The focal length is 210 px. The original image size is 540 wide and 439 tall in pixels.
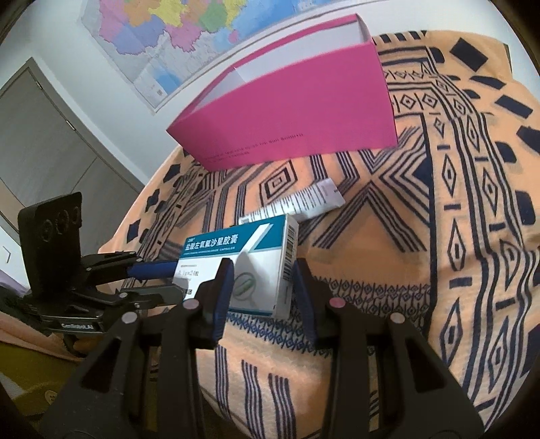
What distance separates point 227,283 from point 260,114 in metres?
0.167

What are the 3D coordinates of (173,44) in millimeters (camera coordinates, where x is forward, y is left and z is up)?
(396, 244, 464)

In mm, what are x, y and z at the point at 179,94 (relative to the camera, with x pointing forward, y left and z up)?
(568, 272, 387)

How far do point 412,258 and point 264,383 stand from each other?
12.7 centimetres

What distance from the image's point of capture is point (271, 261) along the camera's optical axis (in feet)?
0.400

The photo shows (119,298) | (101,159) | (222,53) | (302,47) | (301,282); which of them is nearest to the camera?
(301,282)

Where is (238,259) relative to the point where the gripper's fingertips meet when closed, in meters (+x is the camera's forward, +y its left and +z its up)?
(0.007, 0.017, 0.005)

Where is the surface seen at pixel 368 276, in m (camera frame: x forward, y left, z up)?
(0.118, -0.070, -0.042)

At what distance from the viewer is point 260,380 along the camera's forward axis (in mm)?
107

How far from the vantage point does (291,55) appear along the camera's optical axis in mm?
312

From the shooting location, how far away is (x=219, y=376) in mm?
122

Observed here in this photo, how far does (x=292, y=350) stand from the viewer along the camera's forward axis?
0.113 metres

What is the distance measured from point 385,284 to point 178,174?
16.94 inches

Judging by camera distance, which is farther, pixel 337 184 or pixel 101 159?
pixel 101 159

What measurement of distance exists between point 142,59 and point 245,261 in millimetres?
740

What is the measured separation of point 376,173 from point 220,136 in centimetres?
18.7

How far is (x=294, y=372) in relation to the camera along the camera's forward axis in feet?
0.333

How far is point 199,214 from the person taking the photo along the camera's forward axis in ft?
0.909

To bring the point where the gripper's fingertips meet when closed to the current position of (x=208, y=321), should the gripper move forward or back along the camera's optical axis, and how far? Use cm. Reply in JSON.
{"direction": "back", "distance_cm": 5.9}

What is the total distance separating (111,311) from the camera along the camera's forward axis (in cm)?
10.9

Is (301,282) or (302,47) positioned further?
(302,47)

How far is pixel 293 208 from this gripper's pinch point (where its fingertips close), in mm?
63

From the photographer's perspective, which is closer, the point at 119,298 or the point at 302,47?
the point at 119,298

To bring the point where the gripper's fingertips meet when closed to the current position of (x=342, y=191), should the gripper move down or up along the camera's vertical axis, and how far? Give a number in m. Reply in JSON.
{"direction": "up", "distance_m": 0.054}

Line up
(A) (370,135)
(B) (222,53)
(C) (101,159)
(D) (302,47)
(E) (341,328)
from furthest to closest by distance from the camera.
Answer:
1. (C) (101,159)
2. (B) (222,53)
3. (D) (302,47)
4. (A) (370,135)
5. (E) (341,328)

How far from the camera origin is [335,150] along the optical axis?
0.203m

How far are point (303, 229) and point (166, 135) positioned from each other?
85.1 centimetres
